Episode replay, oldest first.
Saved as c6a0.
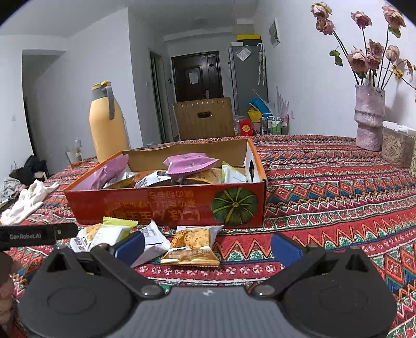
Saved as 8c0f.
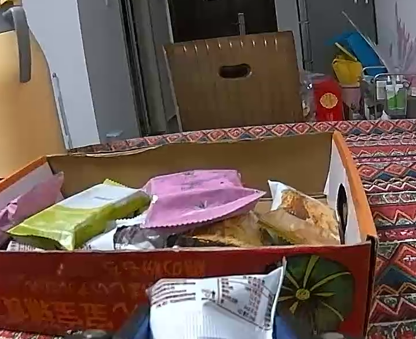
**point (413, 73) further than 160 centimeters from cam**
Yep

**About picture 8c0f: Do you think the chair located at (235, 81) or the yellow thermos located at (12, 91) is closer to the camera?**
the yellow thermos

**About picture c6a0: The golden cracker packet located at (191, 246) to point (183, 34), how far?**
Just about 497 centimeters.

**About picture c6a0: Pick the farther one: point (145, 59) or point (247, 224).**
That would be point (145, 59).

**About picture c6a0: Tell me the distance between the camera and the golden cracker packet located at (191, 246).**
Maybe 20 centimeters.

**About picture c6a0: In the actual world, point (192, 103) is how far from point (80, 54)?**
Roughly 277 centimeters in a straight line.

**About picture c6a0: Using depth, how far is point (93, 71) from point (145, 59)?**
roughly 94 centimeters

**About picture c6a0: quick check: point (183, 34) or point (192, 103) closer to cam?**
The closer one is point (192, 103).

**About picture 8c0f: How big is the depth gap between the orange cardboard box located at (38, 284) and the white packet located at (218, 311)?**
Around 13 centimeters deeper.

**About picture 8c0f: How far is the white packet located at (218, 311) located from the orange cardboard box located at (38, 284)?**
It's about 17 centimeters.

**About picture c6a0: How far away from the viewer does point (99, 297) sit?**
Roughly 5 centimeters from the viewpoint.

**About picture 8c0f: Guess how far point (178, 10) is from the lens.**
It's about 475 centimeters away.

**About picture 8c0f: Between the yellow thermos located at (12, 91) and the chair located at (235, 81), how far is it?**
Best guess: 74 centimeters.

